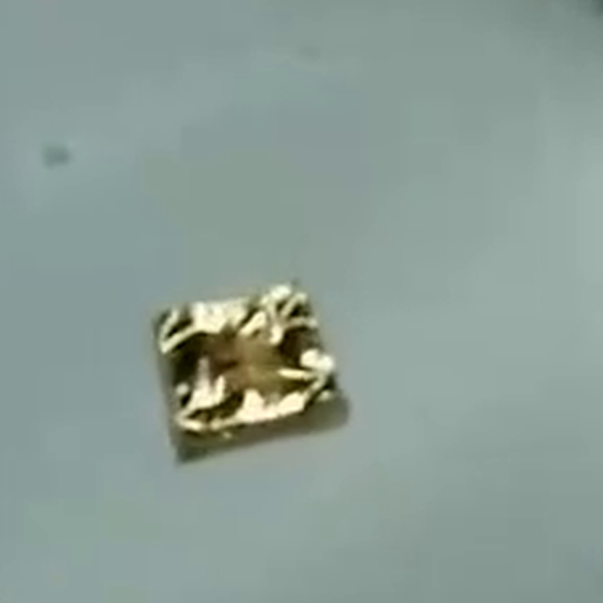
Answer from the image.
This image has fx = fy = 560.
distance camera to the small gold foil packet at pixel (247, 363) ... 22 centimetres
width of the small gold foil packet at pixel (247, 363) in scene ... 6 centimetres
